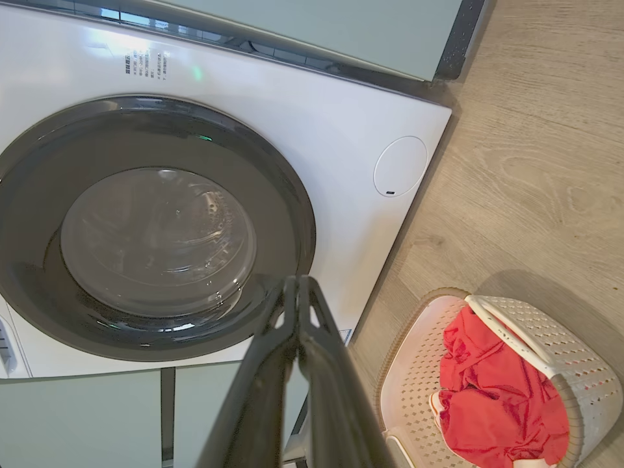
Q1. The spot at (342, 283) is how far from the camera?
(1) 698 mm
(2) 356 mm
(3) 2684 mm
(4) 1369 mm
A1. (1) 698 mm

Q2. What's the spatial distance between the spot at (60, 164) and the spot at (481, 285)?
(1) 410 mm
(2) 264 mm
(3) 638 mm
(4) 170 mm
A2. (3) 638 mm

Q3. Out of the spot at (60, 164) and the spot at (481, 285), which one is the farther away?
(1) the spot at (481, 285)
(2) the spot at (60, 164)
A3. (1) the spot at (481, 285)

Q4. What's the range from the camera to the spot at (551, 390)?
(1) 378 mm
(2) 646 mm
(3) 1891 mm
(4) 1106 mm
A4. (1) 378 mm

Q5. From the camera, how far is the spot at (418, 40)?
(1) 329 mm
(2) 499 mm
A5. (2) 499 mm

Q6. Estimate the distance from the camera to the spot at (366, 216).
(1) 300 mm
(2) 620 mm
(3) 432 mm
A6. (2) 620 mm

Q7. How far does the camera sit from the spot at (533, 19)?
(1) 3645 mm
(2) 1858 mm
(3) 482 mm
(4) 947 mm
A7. (3) 482 mm

